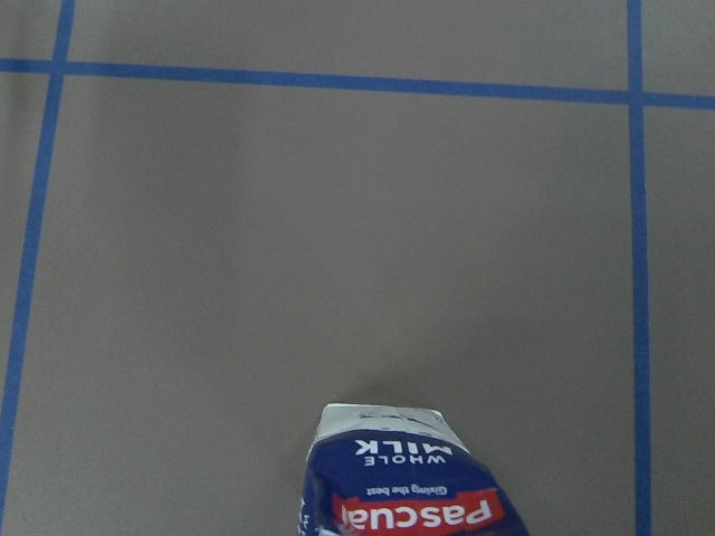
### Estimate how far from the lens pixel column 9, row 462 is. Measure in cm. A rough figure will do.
33 centimetres

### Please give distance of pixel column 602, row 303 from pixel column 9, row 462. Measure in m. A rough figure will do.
0.40 metres

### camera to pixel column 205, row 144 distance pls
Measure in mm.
357 millimetres

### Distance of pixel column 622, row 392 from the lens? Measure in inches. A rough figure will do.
13 inches

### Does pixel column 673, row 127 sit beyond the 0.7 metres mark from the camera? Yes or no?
no

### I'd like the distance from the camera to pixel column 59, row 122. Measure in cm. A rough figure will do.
36 centimetres

